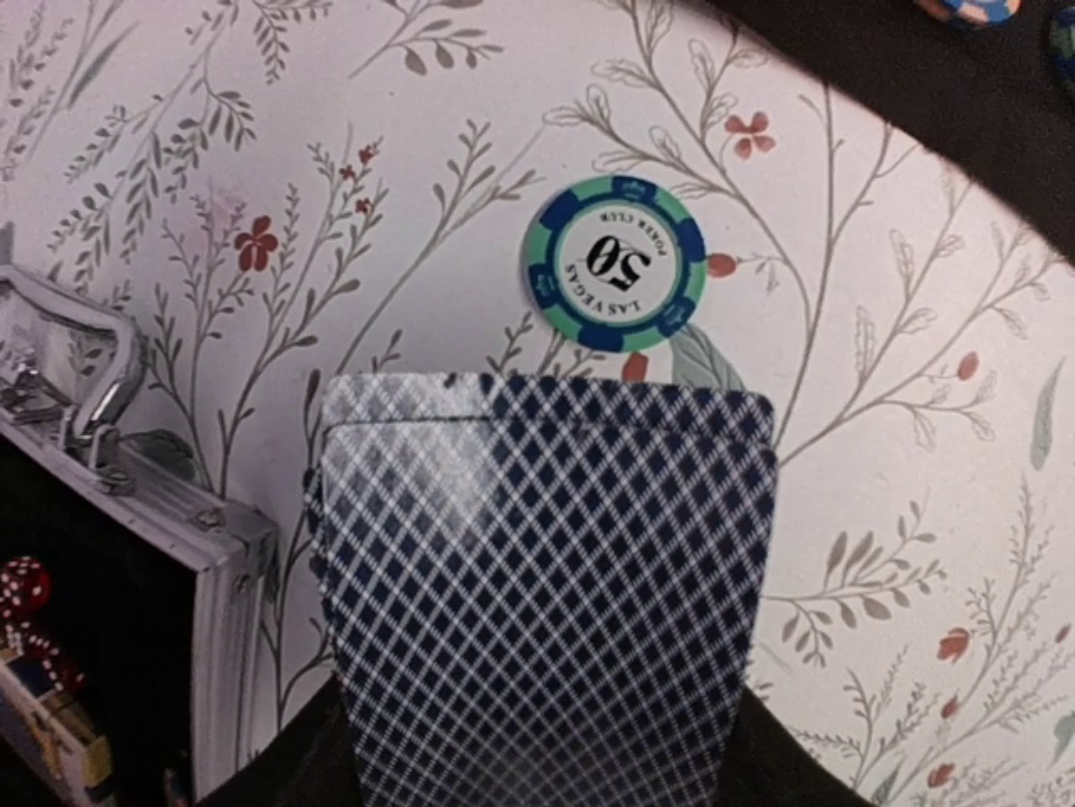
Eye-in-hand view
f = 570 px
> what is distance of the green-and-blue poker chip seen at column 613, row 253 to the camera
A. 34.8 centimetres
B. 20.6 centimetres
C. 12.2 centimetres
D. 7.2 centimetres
C
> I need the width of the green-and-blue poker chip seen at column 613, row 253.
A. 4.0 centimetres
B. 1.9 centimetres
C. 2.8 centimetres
A
